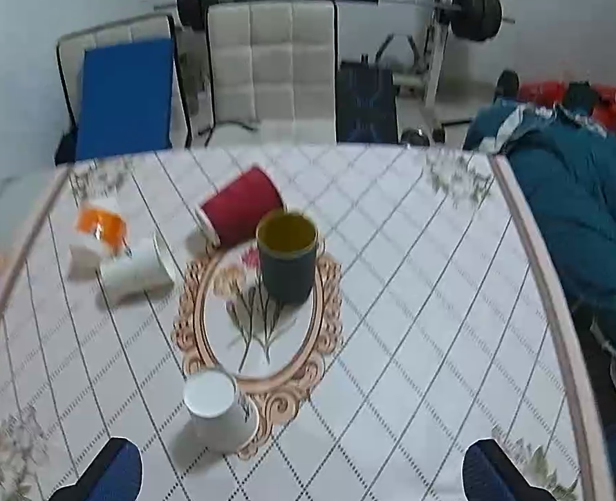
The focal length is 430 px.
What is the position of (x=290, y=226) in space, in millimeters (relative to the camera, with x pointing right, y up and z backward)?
(-21, 29, -509)

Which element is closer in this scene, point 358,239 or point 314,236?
point 314,236

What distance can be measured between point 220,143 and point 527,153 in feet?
3.83

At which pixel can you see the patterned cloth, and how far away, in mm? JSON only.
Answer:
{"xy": [407, 373], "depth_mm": 482}

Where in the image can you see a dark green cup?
[286, 255]

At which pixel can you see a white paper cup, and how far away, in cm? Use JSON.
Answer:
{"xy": [220, 409], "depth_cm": 36.4}

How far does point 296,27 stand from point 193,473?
121.8 centimetres

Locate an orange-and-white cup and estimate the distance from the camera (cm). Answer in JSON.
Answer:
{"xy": [99, 237], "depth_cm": 55.3}

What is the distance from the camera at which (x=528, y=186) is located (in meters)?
1.46

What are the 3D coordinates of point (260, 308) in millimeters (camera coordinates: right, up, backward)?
(-60, -74, -540)

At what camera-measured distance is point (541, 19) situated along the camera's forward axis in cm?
198.8

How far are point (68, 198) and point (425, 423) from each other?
2.292 ft

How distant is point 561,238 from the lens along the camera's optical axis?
4.058 feet

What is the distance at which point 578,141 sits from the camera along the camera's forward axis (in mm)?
1457

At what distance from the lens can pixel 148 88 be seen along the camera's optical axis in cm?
114.4

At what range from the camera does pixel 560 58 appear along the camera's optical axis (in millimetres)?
2173

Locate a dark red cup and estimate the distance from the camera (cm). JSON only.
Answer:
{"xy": [240, 207], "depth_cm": 57.8}

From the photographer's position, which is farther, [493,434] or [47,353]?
[47,353]

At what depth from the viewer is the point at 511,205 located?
690mm

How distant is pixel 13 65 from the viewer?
90.2 cm

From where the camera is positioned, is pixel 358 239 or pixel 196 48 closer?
pixel 358 239

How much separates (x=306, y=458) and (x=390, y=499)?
101 mm
